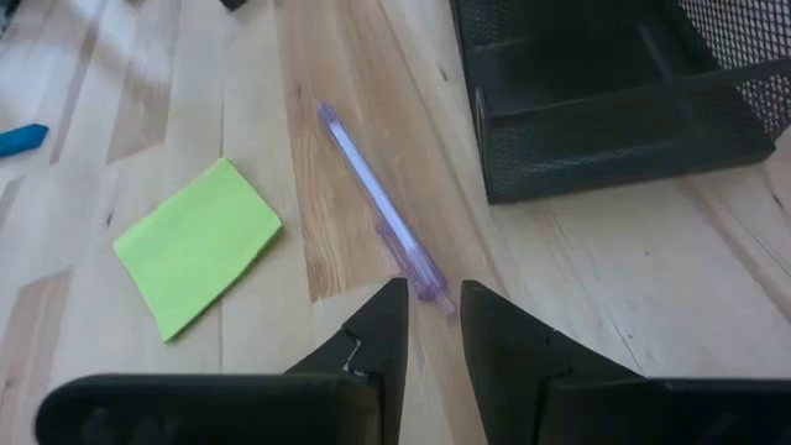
**Question:** Move the end effector until it points at the small blue eraser seen at (20,140) — how far in each direction, sideways and vertical in inches? Answer in a sentence.
**Answer:** Move 11.7 inches left and 0.4 inches up to align with the small blue eraser seen at (20,140).

**Question:** sideways and vertical correction to aim the gripper at the organizer seen at (588,129) in inches? Answer in a sentence.
**Answer:** I'd say 2.5 inches right and 1.4 inches up.

**Question:** What is the distance between the camera and the small blue eraser seen at (20,140) in inches? Tell me briefly.
**Answer:** Depth: 11.9 inches.

